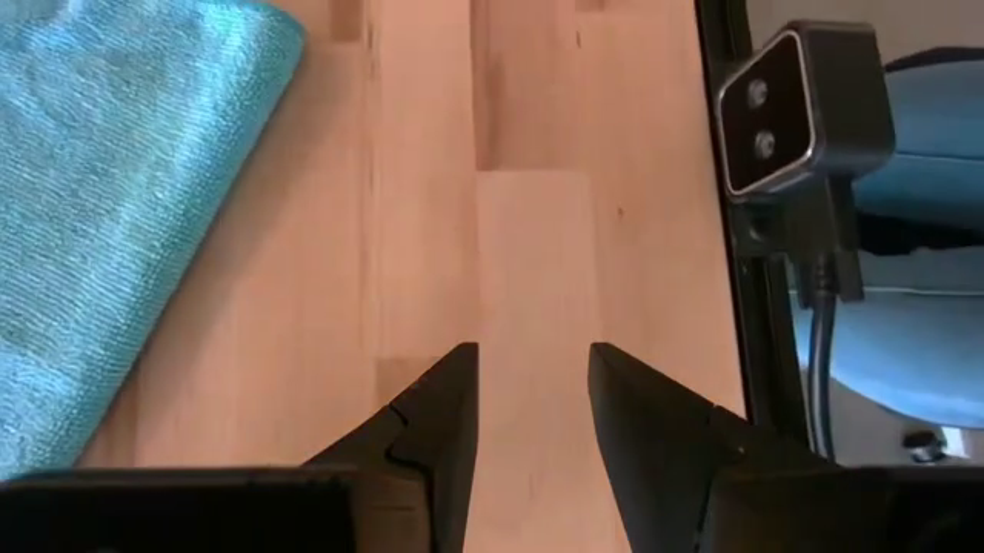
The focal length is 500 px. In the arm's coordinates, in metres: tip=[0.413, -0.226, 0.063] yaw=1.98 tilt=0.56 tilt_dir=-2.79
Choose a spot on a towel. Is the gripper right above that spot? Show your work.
Towel: at (145, 82)
Going straight down, the gripper lands at: (518, 374)
Gap right in the image: about -0.136 m
Gap up in the image: about 0.104 m
Image right, in the arm's axes = (cos(yaw), sin(yaw)) = (cos(1.98), sin(1.98)) = (-0.398, 0.917)
Image up, in the arm's axes = (-sin(yaw), cos(yaw)) = (-0.917, -0.398)
Move = gap right * image right + gap up * image up = -0.136 * (-0.398, 0.917) + 0.104 * (-0.917, -0.398) = (-0.041, -0.166) m
Target = tip + move = (0.413, -0.226) + (-0.041, -0.166) = (0.372, -0.392) m
Length of the move = sqrt((-0.041)^2 + (-0.166)^2) = 0.171 m
Lined up (within 0.02 m)? 0.171 >= 0.02, so no
